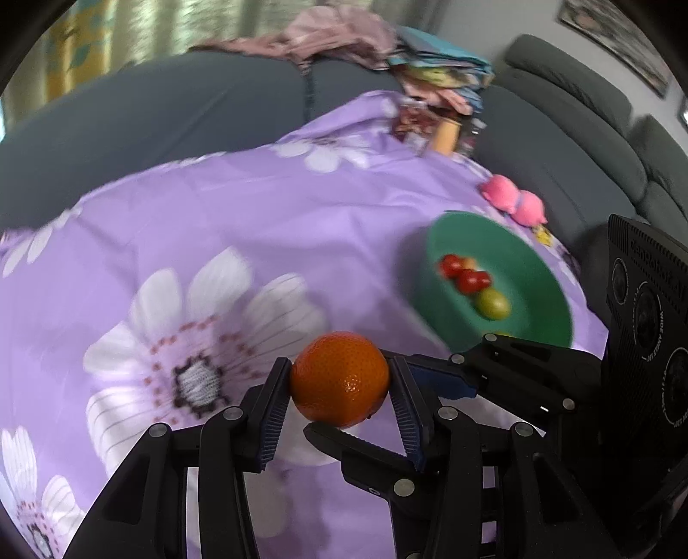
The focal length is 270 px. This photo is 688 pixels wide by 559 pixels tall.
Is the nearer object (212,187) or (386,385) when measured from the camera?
(386,385)

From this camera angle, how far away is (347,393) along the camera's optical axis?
0.097 m

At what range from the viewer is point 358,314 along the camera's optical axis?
23.2cm

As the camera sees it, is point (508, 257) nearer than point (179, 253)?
No

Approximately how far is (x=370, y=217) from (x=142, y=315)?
0.933ft

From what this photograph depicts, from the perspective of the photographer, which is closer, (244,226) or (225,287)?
(225,287)

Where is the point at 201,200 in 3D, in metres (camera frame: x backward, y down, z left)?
(-0.301, -0.126, 0.189)

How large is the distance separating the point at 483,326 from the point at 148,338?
1.126ft

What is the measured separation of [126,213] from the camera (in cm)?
26.1

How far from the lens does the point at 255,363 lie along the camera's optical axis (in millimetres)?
197

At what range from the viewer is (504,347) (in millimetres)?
121

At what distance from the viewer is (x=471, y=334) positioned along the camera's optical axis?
18.8cm

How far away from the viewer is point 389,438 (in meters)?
0.190

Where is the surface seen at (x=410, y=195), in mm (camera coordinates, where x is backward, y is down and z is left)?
(-381, -153, -104)

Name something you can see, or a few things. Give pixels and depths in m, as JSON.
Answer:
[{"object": "grey sofa", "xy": [151, 116], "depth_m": 0.289}, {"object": "orange", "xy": [339, 379], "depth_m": 0.098}, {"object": "purple floral cloth", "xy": [259, 224], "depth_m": 0.298}, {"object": "yellow-green fruit", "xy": [492, 303], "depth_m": 0.272}, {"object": "green plate", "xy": [529, 266], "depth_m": 0.289}]

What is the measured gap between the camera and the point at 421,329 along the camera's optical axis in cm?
22.7

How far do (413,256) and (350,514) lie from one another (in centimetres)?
28.8

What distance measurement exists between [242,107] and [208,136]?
85 millimetres
